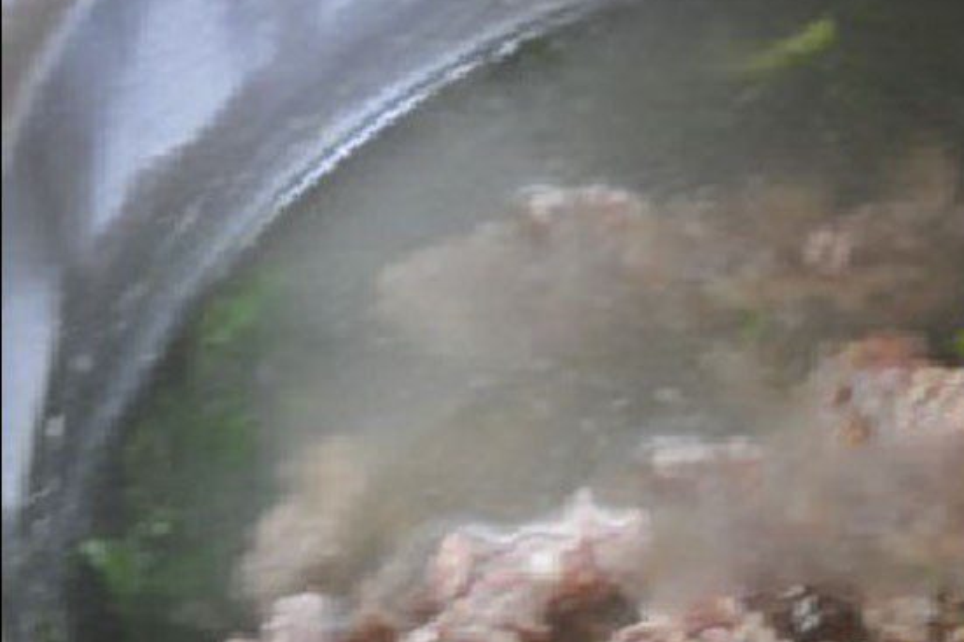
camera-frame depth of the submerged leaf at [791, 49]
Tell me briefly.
Somewhere near 21.6 in.
